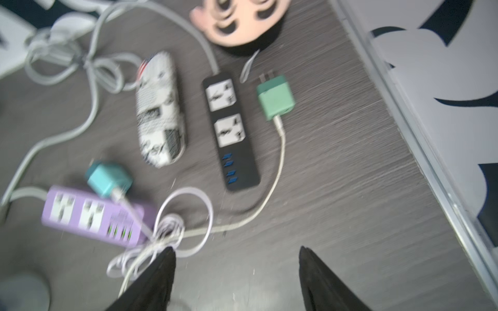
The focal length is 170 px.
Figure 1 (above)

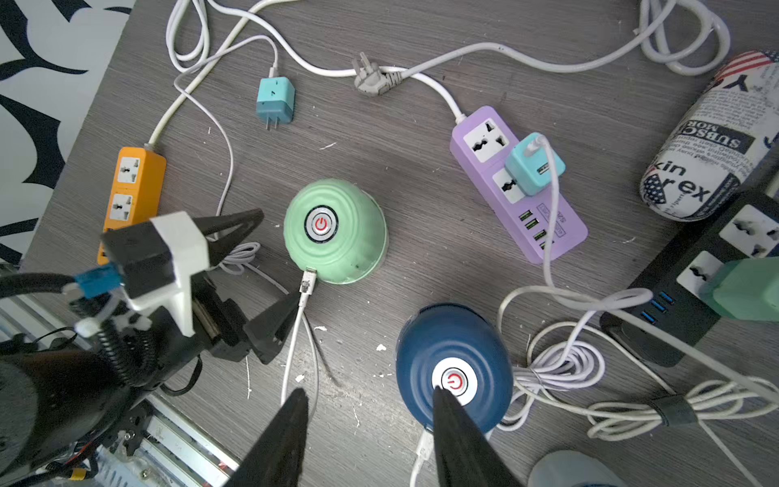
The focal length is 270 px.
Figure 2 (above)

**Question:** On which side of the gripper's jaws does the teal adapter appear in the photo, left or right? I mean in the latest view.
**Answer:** Right.

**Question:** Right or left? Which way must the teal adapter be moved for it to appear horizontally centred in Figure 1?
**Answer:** Right.

